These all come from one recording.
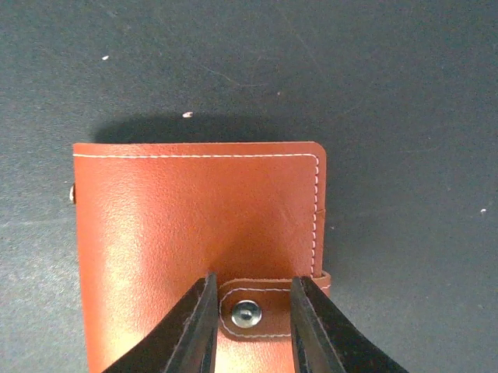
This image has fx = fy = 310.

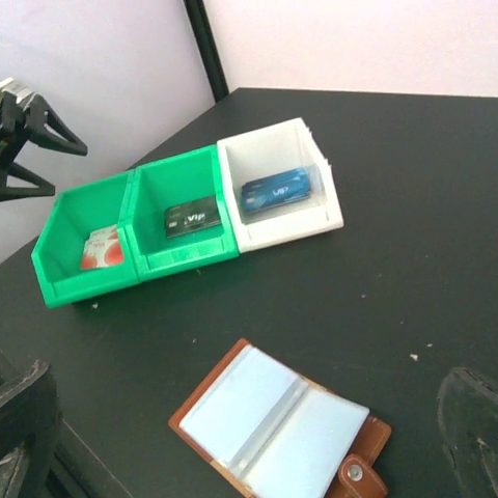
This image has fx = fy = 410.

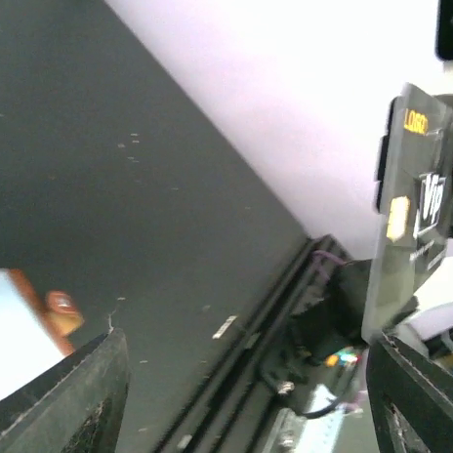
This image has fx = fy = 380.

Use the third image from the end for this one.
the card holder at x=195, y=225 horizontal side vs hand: Left
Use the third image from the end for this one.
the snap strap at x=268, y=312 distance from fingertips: 0.007 m
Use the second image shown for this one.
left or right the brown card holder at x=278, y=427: Right
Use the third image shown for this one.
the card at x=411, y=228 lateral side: Right
